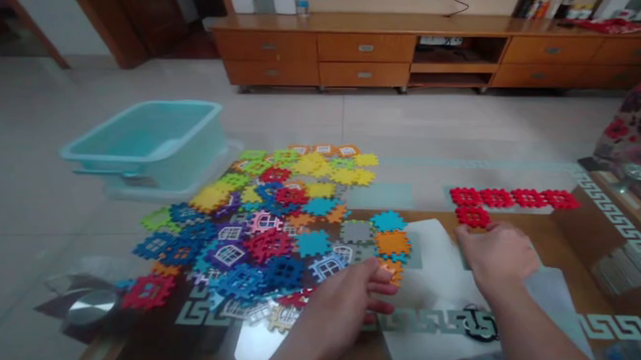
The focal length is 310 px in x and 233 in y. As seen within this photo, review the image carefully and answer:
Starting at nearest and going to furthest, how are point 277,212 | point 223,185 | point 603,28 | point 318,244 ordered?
point 318,244 < point 277,212 < point 223,185 < point 603,28

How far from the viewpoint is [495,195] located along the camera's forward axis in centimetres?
54.6

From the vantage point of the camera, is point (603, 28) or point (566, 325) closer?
point (566, 325)

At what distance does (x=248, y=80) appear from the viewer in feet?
5.914

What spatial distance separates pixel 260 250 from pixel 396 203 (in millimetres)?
252

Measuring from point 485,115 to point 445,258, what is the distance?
1.358 m

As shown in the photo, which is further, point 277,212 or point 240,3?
point 240,3

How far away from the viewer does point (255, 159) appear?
27.07 inches

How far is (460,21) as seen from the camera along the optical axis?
1.684 meters

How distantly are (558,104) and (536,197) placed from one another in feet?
5.511

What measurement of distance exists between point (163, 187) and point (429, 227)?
1.878ft

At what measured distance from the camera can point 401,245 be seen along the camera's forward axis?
1.579 feet

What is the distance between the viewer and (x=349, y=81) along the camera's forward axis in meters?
1.758

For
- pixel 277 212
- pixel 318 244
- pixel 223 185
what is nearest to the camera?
pixel 318 244

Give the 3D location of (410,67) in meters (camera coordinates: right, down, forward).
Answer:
(0.506, -0.843, 1.636)

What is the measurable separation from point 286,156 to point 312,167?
78 millimetres

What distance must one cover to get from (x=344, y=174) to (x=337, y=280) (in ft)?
1.193

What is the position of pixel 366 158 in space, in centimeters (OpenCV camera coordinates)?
(10.2, -6.4, 66.9)

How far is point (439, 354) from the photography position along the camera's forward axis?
52.4cm

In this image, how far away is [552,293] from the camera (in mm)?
695

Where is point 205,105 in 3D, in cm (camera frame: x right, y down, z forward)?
(-22.2, -19.5, 62.6)

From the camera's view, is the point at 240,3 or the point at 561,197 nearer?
the point at 561,197

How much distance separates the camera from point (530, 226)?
892mm
